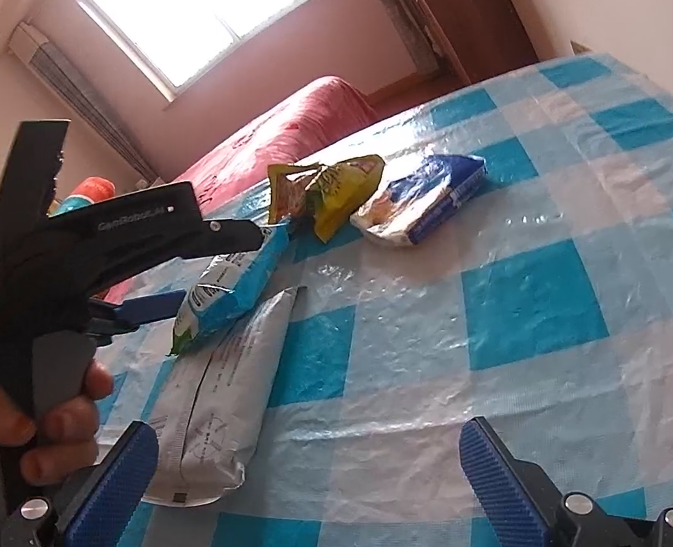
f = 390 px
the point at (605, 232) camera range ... 148 mm
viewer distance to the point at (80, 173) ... 2614 mm
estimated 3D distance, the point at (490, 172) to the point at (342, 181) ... 99 mm
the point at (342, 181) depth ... 265 mm
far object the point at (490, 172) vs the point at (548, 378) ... the point at (490, 172)
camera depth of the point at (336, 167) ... 270 mm
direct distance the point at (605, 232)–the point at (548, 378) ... 78 mm
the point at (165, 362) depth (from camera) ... 279 mm
